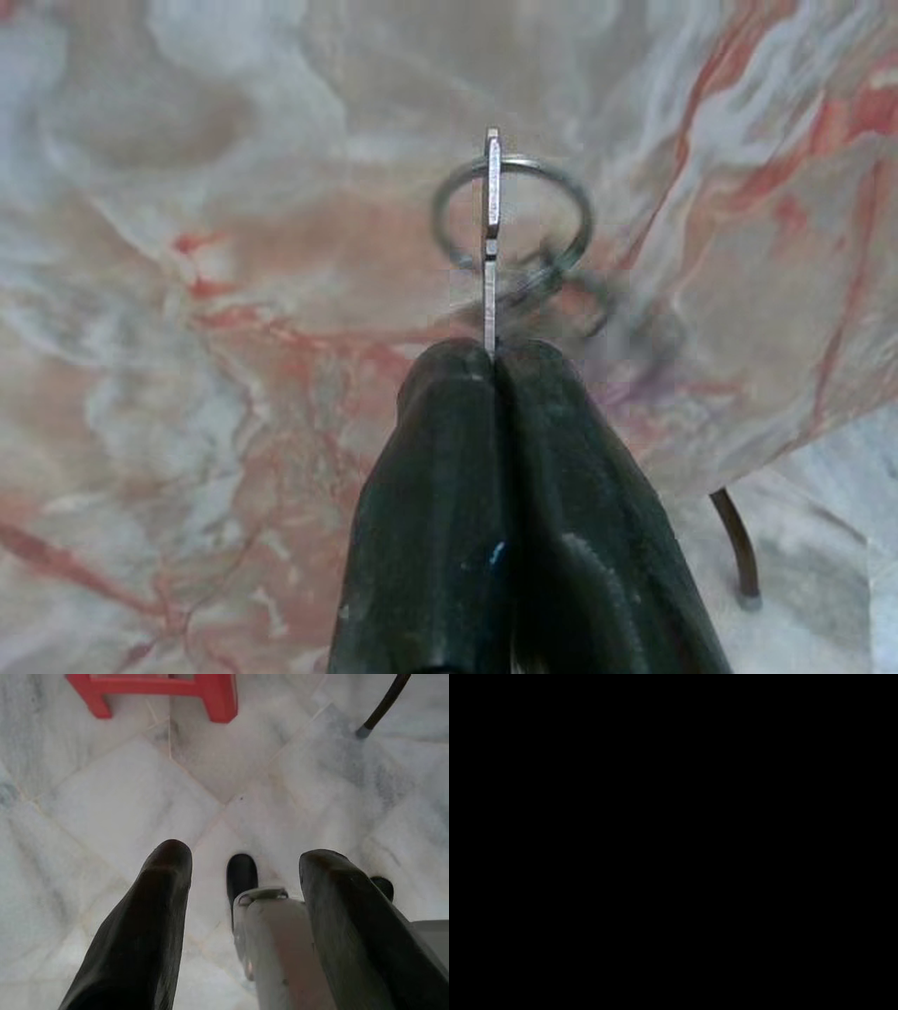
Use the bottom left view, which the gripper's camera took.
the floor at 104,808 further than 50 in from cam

no

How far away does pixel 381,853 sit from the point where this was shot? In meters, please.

0.635 m

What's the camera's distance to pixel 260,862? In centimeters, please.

64.1 cm

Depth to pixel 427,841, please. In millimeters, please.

631 mm

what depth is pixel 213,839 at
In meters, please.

0.644 m

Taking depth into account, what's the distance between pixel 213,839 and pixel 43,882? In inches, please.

16.1 in

